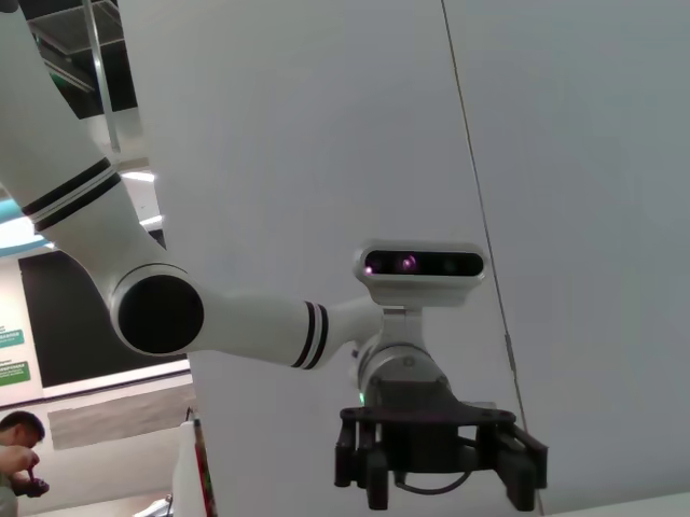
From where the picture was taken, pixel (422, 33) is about 0.75 meters away.
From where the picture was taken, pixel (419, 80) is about 0.75 meters away.
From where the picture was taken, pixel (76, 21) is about 3.33 meters away.
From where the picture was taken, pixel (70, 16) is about 3.29 meters away.
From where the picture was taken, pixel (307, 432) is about 0.76 meters away.
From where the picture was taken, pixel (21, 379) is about 4.99 meters away.
